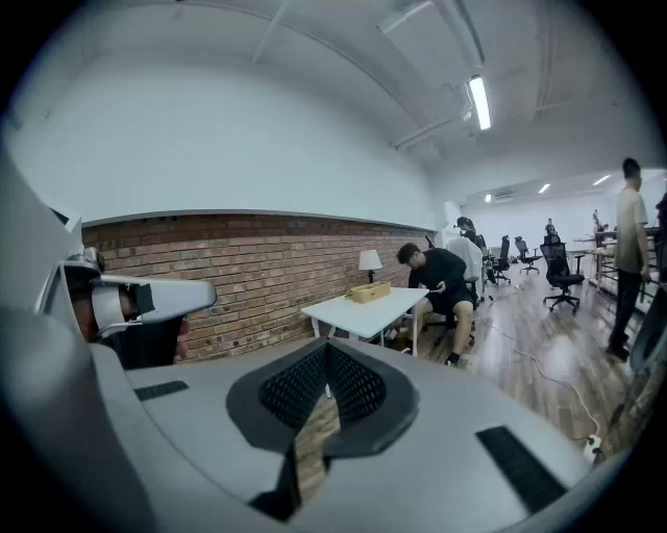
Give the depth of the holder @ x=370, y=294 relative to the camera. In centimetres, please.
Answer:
The depth is 105.2 cm.
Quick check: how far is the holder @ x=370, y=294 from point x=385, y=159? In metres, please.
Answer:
My estimate is 1.944 m.
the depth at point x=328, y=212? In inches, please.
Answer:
About 48.5 in.
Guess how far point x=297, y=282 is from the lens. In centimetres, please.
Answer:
117.1 cm from the camera.
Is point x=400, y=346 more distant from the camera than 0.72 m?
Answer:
yes
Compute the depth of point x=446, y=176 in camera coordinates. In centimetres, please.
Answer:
The depth is 281.8 cm.
